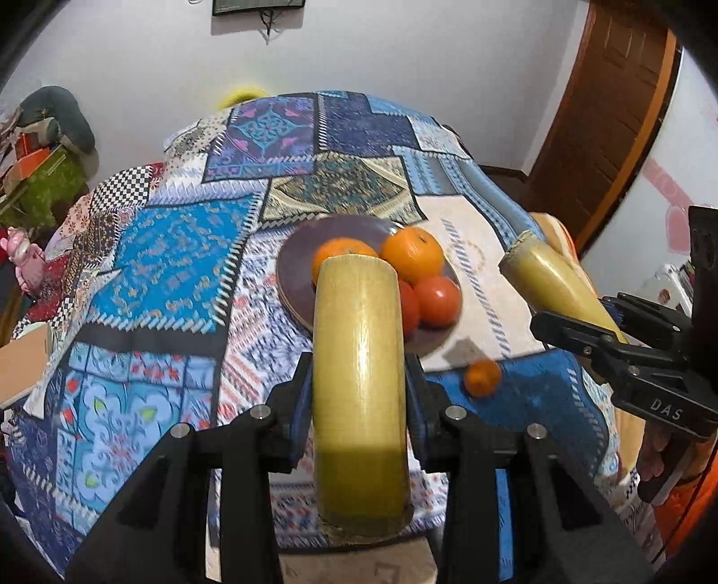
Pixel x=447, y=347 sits 252 mm from the camera.
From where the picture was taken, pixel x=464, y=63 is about 1102 mm away.
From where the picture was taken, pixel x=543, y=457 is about 52 mm away.
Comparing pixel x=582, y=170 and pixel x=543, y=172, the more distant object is pixel x=543, y=172.
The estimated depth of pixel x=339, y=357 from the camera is 95 mm.
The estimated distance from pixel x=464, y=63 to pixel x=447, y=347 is 1686 mm.
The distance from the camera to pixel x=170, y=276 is 252 mm.
